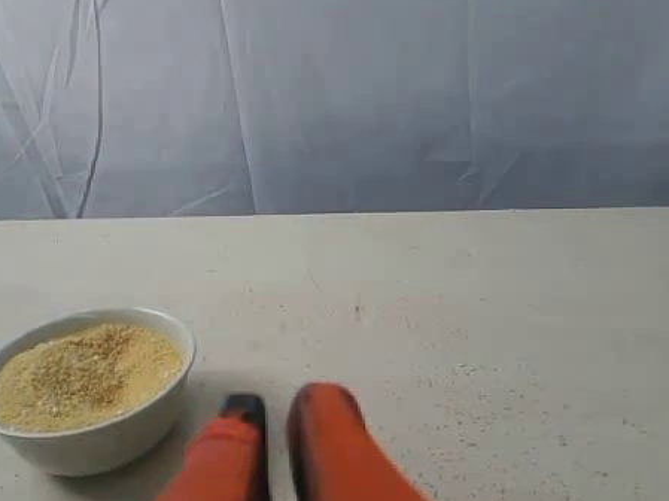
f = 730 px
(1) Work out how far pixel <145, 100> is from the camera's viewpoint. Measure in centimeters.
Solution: 81.6 cm
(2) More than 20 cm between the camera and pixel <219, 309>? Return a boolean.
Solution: true
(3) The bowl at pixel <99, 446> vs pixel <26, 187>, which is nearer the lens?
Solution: the bowl at pixel <99, 446>
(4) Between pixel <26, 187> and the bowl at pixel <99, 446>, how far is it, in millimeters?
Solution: 623 mm
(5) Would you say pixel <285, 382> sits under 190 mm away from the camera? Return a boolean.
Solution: false
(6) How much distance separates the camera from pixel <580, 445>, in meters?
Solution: 0.409 m
